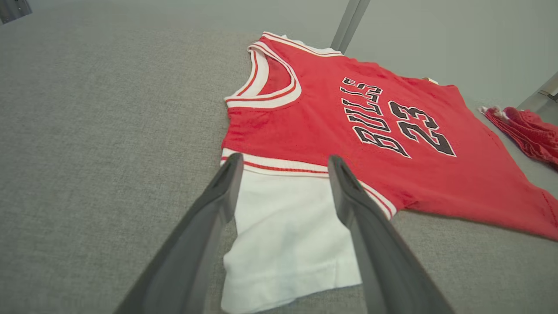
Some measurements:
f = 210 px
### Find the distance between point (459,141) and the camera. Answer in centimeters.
29.8 cm

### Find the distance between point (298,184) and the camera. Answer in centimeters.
17.3 cm

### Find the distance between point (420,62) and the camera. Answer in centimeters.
77.2 cm

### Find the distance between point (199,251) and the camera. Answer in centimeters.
6.4 cm

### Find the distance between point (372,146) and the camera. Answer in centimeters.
23.2 cm

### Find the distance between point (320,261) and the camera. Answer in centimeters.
14.5 cm

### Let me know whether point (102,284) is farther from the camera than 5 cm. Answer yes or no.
Yes

